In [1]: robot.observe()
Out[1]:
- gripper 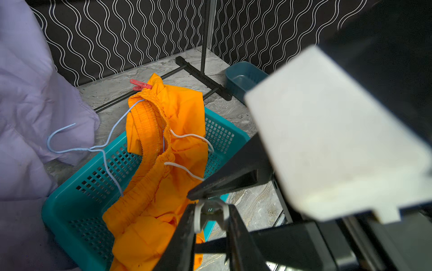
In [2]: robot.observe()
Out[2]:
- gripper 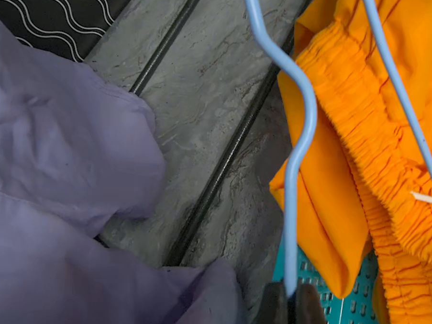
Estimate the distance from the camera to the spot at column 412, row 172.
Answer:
About 0.185m
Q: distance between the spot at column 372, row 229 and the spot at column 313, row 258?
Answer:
About 0.052m
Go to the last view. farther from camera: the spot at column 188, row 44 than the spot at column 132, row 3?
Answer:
No
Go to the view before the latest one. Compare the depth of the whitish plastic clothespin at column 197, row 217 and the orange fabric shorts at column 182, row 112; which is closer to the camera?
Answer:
The whitish plastic clothespin
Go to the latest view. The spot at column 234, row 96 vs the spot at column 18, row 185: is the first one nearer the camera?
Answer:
No
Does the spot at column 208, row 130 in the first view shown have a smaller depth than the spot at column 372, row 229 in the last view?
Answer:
No
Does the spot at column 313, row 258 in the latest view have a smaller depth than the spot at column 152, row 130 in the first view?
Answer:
Yes
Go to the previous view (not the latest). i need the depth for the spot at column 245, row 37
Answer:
About 0.692m
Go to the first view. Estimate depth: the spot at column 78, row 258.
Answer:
About 0.217m
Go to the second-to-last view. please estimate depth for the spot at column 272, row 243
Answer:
About 0.096m
